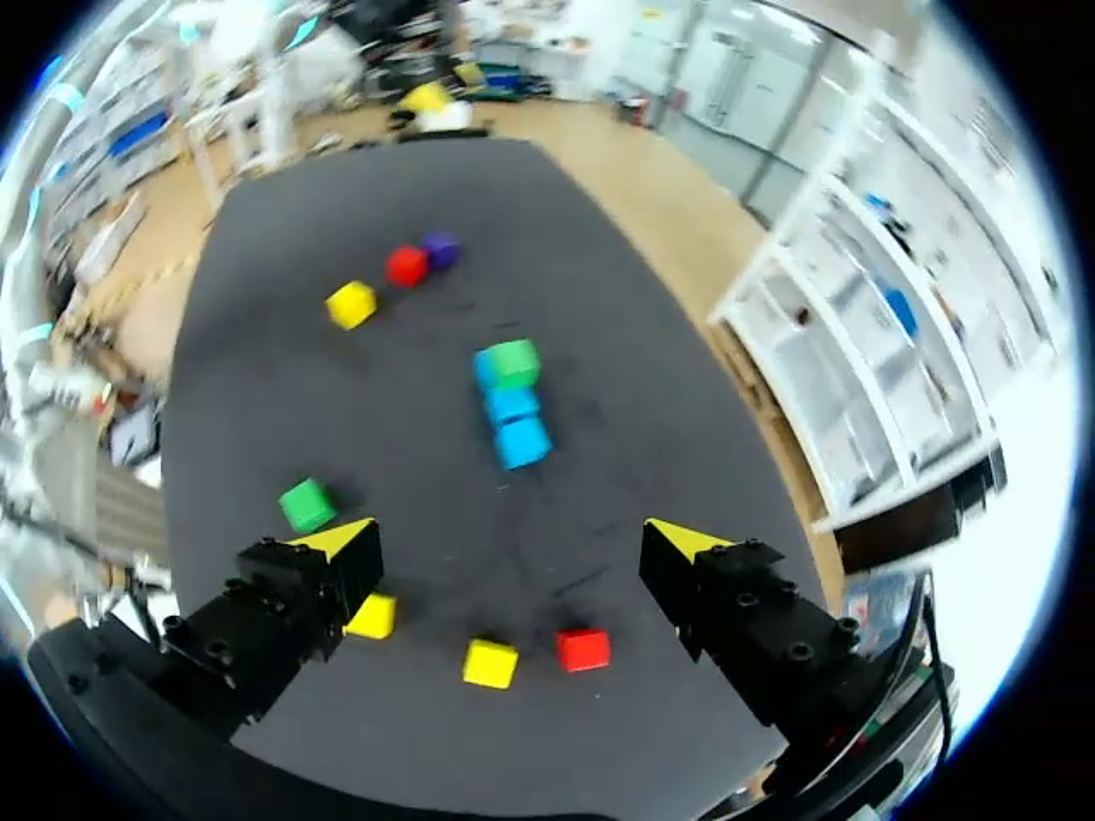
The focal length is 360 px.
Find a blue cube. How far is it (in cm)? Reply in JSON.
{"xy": [522, 443], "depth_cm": 29.6}
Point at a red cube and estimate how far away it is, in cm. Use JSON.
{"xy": [584, 649], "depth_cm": 22.4}
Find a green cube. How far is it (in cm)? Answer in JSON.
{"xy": [305, 505], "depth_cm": 23.3}
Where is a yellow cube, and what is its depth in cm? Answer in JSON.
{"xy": [491, 662], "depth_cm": 20.8}
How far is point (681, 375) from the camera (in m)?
0.405
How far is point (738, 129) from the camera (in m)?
2.203
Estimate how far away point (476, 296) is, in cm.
40.1
